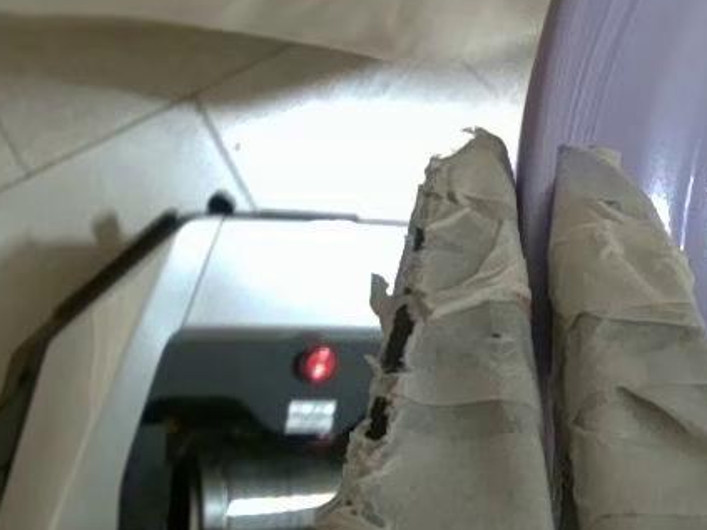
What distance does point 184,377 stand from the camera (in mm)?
922

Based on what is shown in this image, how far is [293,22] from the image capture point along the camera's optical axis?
0.810 metres

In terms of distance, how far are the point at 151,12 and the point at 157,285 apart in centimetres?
21.4

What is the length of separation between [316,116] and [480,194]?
1047 mm

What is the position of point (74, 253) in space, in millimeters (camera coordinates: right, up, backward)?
(-267, 12, -1071)

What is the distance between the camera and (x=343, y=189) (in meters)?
1.172

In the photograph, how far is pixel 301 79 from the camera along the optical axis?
1144mm

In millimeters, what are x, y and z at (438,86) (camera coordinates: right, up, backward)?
(96, 199, -1205)

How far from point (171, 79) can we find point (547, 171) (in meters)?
1.003

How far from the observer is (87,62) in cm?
106.3

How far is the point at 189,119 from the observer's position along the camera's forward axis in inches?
43.43

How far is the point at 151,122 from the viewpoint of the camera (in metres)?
1.089

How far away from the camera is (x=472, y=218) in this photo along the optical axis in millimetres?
117

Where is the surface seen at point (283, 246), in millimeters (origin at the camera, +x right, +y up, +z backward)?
(-57, 16, -920)

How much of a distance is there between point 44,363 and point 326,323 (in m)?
0.232

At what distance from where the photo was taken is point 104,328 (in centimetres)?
86.0
